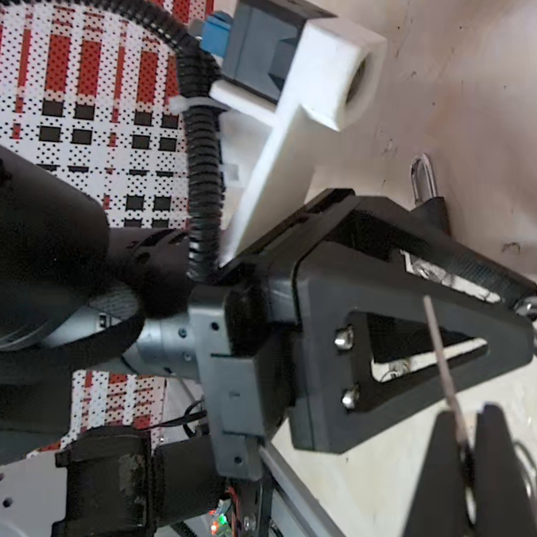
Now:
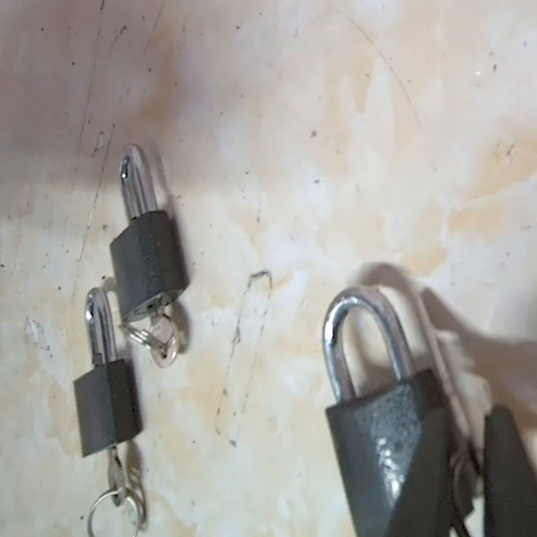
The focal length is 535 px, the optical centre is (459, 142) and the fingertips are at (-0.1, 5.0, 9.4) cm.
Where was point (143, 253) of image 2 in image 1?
[432, 223]
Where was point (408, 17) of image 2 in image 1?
out of view
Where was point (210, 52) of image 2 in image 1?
[482, 99]
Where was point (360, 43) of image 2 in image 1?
out of view
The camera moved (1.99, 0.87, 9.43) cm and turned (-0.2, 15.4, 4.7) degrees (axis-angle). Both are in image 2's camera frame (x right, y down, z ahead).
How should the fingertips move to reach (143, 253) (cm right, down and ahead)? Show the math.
Same point in image 1: (432, 223)
Lens distortion: small
With the camera's turn undone = (432, 223) rotated by (0.2, -15.4, -4.7) degrees = (290, 233)
Disparity in x = 290 - 143 = 147 px
Pixels from centre = 290 - 459 = -169 px
Depth = (focal length · move right - pixels from centre · move ahead) / disparity = (535 · 1.99 - (-169) · 9.43) / 147 = (1064.65 - (-1593.67)) / 147 = 2658.32 / 147 = 18.1 cm
Right of the camera ≈ -10.8 cm
Down from the camera ≈ 3.5 cm
From the fingertips = (right, down, depth) - fingertips = (-10.8, 3.5, 18.1) - (-0.1, 5.0, 9.4) = (-10.7, -1.5, 8.7) cm
Is that point where the fingertips would close? no
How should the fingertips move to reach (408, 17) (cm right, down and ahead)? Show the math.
Same point in image 1: out of view, so can't triangulate
Depth ≈ 13.0 cm
Right of the camera = (x - centre x) · depth / focal length = (408 - 459) · 13.0 / 535 = -1.2 cm
Down from the camera = (y - centre y) · depth / focal length = (17 - 142) · 13.0 / 535 = -3.0 cm
From the fingertips = (right, down, depth) - fingertips = (-1.2, -3.0, 13.0) - (-0.1, 5.0, 9.4) = (-1.1, -8.0, 3.6) cm
Is that point where the fingertips would close? no
